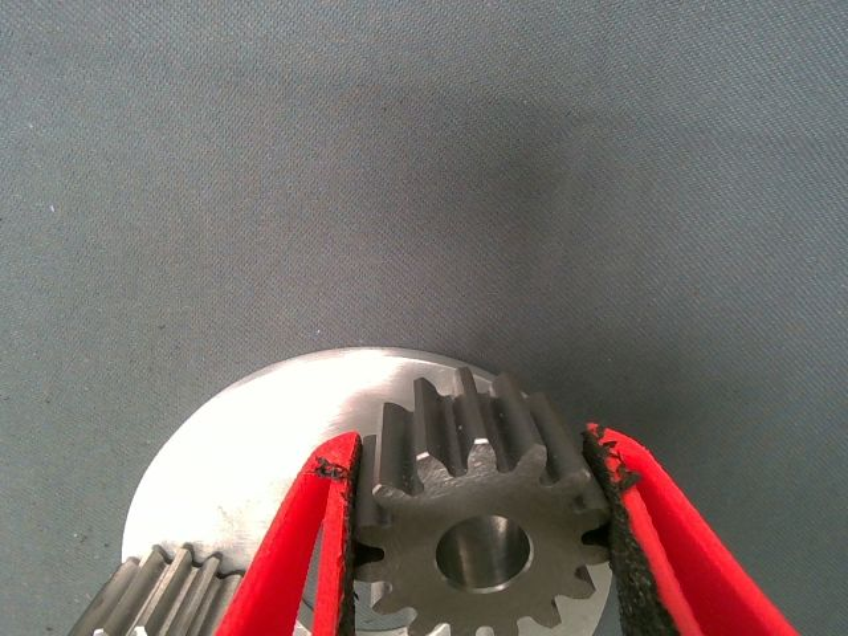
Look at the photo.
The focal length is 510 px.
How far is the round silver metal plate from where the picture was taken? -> 0.137 meters
